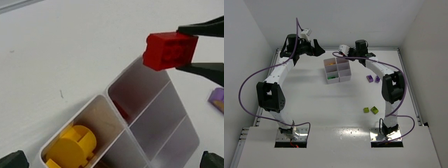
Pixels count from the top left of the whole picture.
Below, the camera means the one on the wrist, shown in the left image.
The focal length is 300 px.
Q1. How far away does the tray seen at (178,138) sit from the point where this was shot? Measure in cm. Roughly is fine.
A1. 43 centimetres

Q2. Judging by depth only, is the surface at (216,115) nearer to the viewer than the surface at (113,127)? Answer yes or no.
A2. no

Q3. Find the distance between the surface at (120,66) and the camera. Measure in cm. Roughly is fine.
A3. 51 centimetres

Q4. What depth does the camera see the yellow brick seen at (73,149) at? Measure in cm. Roughly is fine.
A4. 34 centimetres

